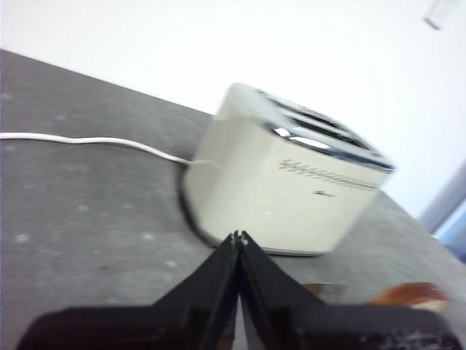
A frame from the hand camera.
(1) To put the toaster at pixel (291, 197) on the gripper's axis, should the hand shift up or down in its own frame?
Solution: Move down.
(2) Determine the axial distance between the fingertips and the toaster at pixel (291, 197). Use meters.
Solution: 0.241 m more.
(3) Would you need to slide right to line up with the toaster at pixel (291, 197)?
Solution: yes
